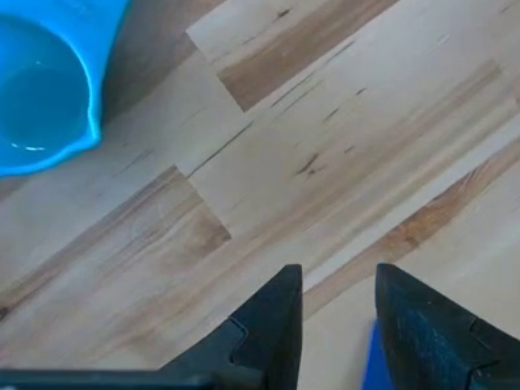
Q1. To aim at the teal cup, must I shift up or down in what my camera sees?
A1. up

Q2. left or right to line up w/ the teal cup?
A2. left

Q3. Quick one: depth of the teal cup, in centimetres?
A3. roughly 17.9 centimetres

